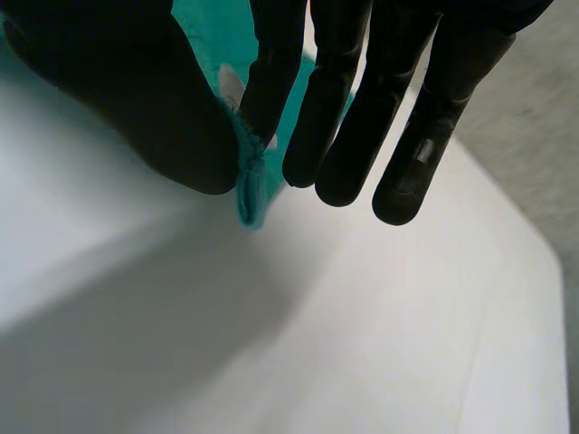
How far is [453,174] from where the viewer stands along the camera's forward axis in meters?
0.536

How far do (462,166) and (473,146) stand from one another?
0.262 feet

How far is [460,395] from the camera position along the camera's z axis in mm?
281

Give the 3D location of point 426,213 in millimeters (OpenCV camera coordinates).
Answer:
(162, 0, 411)

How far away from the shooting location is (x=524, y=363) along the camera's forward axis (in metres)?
0.364

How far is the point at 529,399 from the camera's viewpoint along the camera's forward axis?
336mm

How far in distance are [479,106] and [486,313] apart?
1.285ft

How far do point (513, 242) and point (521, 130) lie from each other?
0.649 feet

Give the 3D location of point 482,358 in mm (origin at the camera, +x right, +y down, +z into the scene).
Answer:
(179, 132, 322)

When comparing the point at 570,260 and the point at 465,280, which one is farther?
the point at 570,260

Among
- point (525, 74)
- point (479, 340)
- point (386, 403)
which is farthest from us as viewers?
point (525, 74)

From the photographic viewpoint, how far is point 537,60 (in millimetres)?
540

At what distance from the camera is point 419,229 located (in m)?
0.381

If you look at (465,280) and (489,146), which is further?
(489,146)

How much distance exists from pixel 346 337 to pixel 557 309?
1.368 feet

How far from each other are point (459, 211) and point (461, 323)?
184mm

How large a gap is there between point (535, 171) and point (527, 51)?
192mm

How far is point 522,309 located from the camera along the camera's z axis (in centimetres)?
42.3

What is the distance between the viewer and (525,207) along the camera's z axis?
0.620 metres

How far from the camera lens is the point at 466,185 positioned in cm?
53.8

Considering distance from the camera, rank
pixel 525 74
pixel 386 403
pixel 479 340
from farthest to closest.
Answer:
pixel 525 74 > pixel 479 340 > pixel 386 403

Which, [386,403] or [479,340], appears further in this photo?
[479,340]

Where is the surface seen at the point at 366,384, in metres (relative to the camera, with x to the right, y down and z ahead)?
(0.054, 0.114, 0.236)
